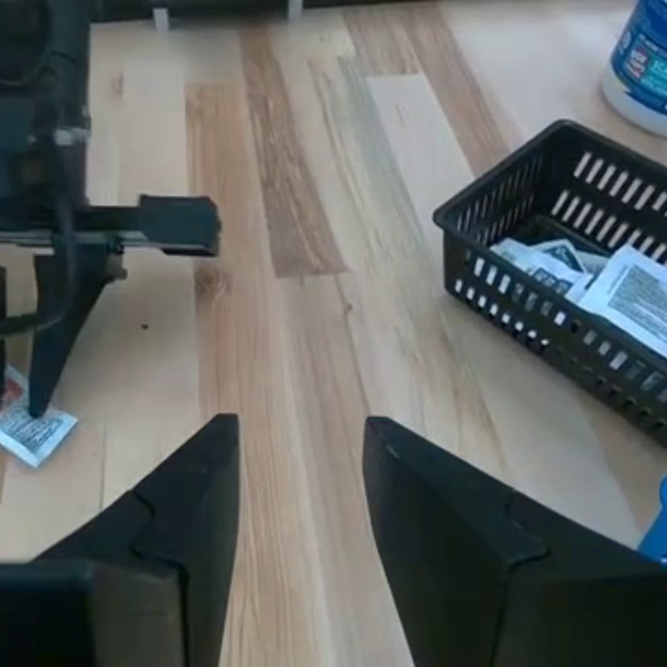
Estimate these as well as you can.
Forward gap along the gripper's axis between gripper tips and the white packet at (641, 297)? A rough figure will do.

7 in

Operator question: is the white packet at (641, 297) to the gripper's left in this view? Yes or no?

no

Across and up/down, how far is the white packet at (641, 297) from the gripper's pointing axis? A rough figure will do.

right by 7 in and down by 1 in

